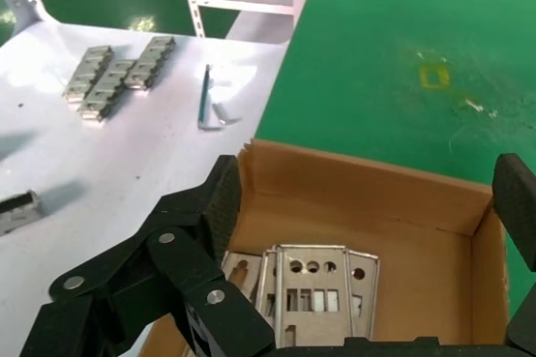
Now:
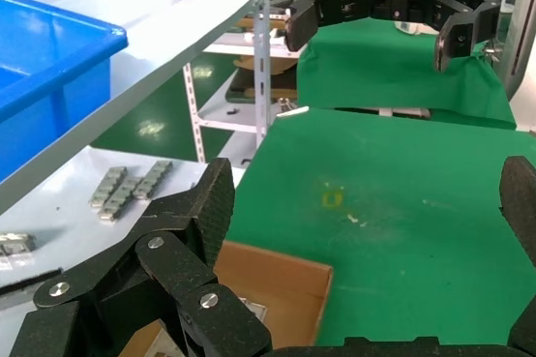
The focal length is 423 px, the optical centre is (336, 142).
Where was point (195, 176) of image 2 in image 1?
[210, 56]
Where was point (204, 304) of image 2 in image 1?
on the gripper
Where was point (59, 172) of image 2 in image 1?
[17, 56]
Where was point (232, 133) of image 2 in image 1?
[239, 13]
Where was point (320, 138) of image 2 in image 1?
out of view
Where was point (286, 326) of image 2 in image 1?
[420, 289]
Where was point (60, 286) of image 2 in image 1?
on the gripper
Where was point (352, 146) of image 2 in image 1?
[442, 1]
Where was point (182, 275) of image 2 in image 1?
on the gripper
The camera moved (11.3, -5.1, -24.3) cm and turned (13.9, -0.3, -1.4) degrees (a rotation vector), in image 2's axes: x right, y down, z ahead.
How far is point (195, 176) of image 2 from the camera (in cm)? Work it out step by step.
Same point in image 1: (210, 56)
Lens distortion: small
Without the rotation = (210, 56) rotated by (-13.9, 0.3, 1.4) degrees = (216, 157)
Disparity in x = 216 − 195 = 21 px
Pixels from centre = 216 − 336 = -120 px
Depth = (focal length × move right − pixels from centre × move ahead) / disparity = (423 × 11.3 − (-120) × (-24.3)) / 21 = (4779.9 − 2916) / 21 = 1863.9 / 21 = 88.8 cm
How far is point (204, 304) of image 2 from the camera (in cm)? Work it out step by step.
Same point in image 1: it moves with the camera, so can't triangulate
Estimated depth ≈ 8.6 cm
